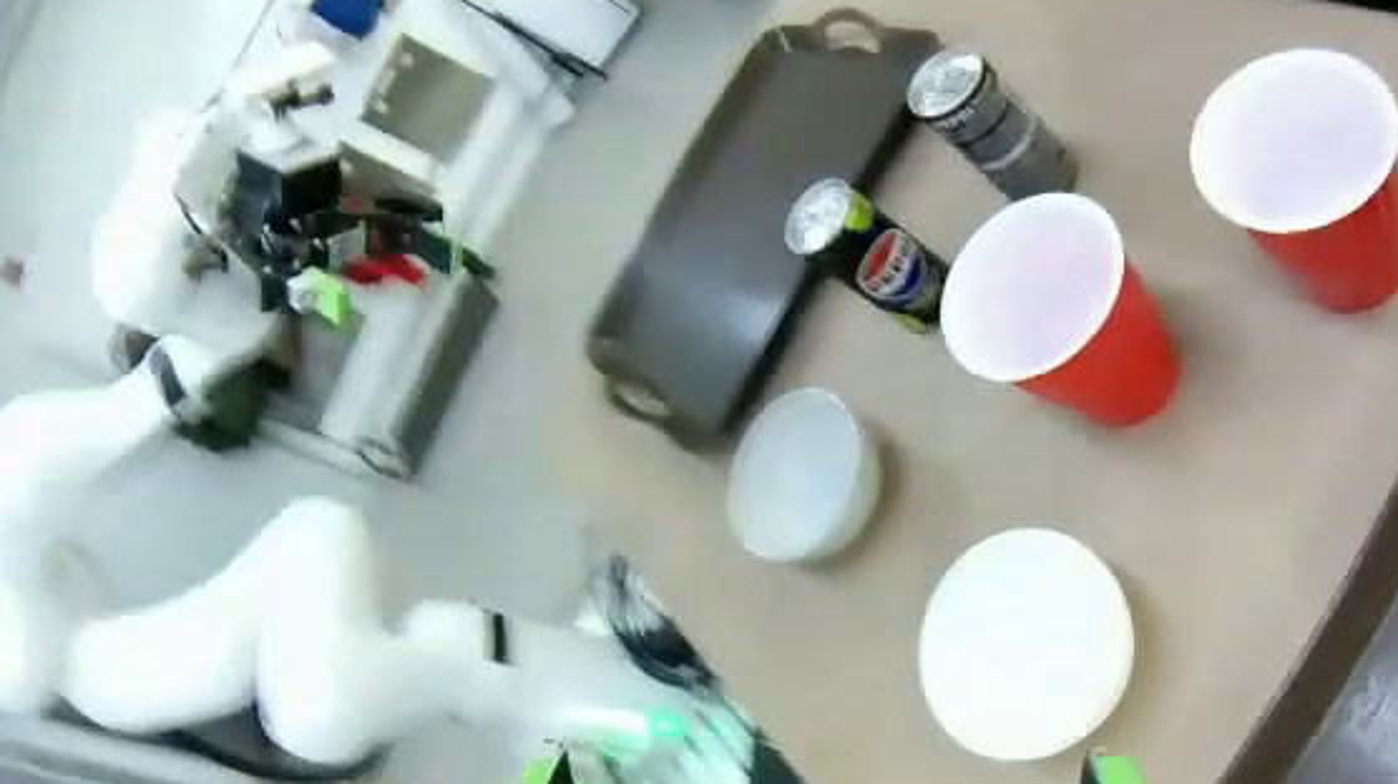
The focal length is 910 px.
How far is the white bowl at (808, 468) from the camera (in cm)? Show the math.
Physical size ≈ 11.4 cm
Edge pixels: (765, 560), (843, 402)
Size in the image = √((843 − 765)² + (560 − 402)²) = 176 px
Distance from the camera = focal length × physical size ÷ size in the image = 910 × 11.4 ÷ 176 = 58.9 cm
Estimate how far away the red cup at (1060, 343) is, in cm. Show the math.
Physical size ≈ 11.5 cm
Edge pixels: (996, 215), (1100, 422)
Size in the image = √((1100 − 996)² + (422 − 215)²) = 232 px
Distance from the camera = focal length × physical size ÷ size in the image = 910 × 11.5 ÷ 232 = 45.1 cm
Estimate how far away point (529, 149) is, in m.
3.691
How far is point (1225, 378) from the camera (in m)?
0.434
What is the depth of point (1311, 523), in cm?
38.3
